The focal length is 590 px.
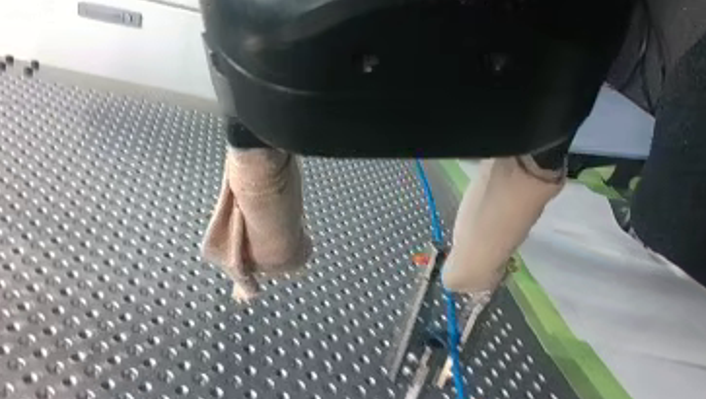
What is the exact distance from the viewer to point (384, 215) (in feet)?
2.06

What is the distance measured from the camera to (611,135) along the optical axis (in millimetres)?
1033

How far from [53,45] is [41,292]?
2.650 ft

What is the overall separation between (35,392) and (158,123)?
0.43m

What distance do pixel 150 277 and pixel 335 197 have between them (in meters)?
0.25

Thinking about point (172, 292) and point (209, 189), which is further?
point (209, 189)

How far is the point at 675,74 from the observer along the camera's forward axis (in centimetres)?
79.4

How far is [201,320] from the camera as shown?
40.0 cm

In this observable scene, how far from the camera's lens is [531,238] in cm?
69.2

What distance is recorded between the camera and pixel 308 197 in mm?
618

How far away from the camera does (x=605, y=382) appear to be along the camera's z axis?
462 millimetres

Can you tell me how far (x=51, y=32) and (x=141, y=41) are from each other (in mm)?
163

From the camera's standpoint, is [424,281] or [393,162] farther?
[393,162]

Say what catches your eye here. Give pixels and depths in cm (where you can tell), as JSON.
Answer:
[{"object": "thin clip post", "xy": [413, 392], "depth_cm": 24.5}, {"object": "blue cable", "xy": [432, 211]}]

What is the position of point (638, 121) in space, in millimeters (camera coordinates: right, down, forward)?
(541, -147, 1131)

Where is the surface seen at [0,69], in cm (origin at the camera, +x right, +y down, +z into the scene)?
(-42.1, -15.6, 71.0)

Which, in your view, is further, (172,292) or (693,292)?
(693,292)

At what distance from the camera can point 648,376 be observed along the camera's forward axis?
0.49m
